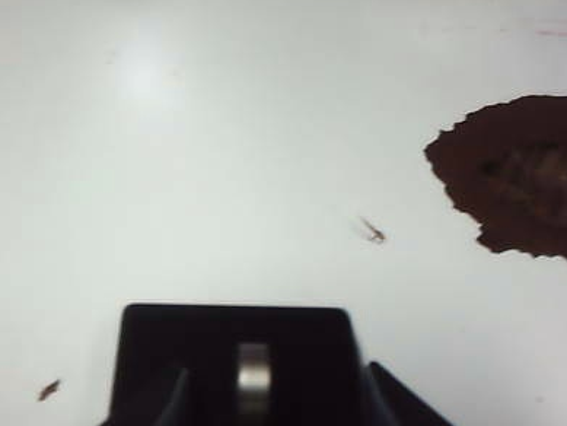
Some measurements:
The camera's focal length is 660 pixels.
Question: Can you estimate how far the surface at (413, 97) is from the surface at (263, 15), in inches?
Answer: 2.4 in

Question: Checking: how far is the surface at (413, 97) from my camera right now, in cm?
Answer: 20.4 cm

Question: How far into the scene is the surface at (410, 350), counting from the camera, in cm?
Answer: 14.3 cm

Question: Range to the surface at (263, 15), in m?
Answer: 0.227 m

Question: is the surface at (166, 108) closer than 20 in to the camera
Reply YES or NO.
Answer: YES

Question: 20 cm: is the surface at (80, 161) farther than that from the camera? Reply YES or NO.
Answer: NO

